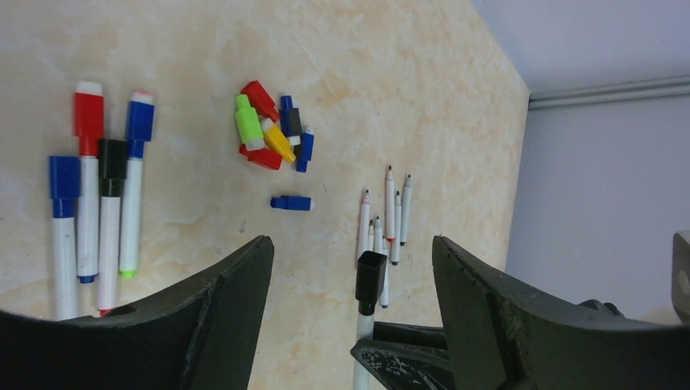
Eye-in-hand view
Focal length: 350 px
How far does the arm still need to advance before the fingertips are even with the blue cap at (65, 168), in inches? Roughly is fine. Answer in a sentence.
In the pointing direction, the distance still to close between the jaws and the blue cap at (65, 168) is 2 inches.
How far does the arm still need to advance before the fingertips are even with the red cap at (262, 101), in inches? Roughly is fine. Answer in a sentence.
In the pointing direction, the distance still to close between the jaws and the red cap at (262, 101) is 6 inches.
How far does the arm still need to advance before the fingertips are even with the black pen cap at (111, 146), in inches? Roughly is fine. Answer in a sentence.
In the pointing direction, the distance still to close between the jaws and the black pen cap at (111, 146) is 3 inches.
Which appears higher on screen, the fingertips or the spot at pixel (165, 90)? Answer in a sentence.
In the camera image, the spot at pixel (165, 90) appears higher than the fingertips.
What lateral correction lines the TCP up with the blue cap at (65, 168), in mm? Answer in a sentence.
The side offset from the fingertips to the blue cap at (65, 168) works out to 151 millimeters left.
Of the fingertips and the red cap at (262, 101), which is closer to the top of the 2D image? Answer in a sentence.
The red cap at (262, 101) is nearer the top of the 2D image than the fingertips.
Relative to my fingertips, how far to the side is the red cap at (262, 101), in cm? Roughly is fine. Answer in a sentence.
In the left-right direction, the red cap at (262, 101) is displaced from the claw by 7 centimeters left.
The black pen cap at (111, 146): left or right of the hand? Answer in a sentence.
Relative to the end effector, the black pen cap at (111, 146) falls on the left.
